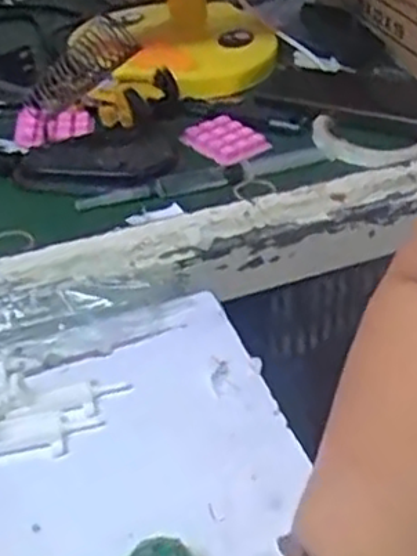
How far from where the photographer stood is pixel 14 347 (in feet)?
1.623

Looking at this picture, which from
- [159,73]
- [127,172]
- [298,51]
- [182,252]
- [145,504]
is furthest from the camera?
[298,51]

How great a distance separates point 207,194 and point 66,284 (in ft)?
0.452

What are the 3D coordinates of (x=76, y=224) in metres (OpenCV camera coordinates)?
(-0.089, -0.037, 0.592)

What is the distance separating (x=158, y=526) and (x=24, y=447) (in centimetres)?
8.4

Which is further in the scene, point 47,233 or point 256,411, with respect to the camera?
point 47,233

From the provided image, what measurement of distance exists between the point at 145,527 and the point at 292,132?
36.6 cm

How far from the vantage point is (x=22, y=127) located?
0.684 meters

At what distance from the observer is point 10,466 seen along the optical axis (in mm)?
437

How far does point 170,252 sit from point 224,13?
397 millimetres

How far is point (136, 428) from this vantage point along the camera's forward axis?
0.450 meters

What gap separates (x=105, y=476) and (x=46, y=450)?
0.114ft

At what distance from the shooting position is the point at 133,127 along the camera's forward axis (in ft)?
2.239

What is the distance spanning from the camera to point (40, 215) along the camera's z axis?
0.602m

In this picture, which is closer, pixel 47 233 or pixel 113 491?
pixel 113 491

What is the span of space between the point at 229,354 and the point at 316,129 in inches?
10.21

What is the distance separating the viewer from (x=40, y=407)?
1.507 feet

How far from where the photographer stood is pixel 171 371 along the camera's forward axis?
0.479 meters

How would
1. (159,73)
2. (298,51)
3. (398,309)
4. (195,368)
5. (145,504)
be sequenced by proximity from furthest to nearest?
(298,51) > (159,73) > (195,368) > (145,504) > (398,309)

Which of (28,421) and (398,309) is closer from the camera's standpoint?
(398,309)

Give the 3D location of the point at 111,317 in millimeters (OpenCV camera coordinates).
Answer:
(-55, 22, 508)

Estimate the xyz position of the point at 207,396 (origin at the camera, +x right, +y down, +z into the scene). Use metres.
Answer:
(0.000, 0.061, 0.464)

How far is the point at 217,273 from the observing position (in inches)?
21.87
